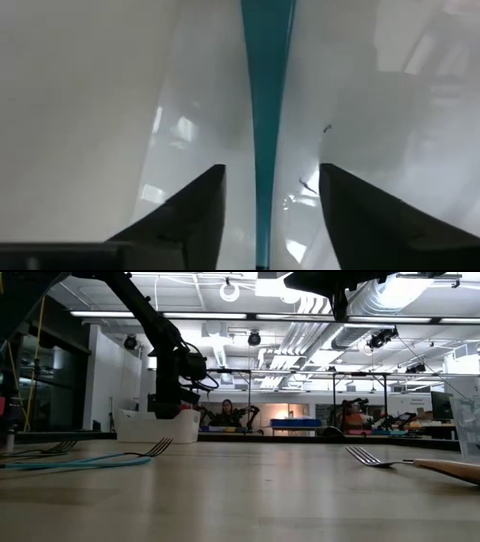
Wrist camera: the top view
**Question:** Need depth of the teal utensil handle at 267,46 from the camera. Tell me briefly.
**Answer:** Estimated at 10.2cm.

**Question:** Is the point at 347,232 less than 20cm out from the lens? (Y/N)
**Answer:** Y.

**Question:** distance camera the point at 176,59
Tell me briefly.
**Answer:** Looks like 11.3cm.

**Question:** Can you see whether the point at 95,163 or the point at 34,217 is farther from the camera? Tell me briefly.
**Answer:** It would be the point at 34,217.

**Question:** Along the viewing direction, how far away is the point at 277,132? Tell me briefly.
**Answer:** The point at 277,132 sits about 11.0cm away.

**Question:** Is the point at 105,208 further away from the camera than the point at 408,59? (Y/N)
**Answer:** Y.

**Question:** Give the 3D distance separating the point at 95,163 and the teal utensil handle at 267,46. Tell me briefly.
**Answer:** The distance is about 9.6cm.

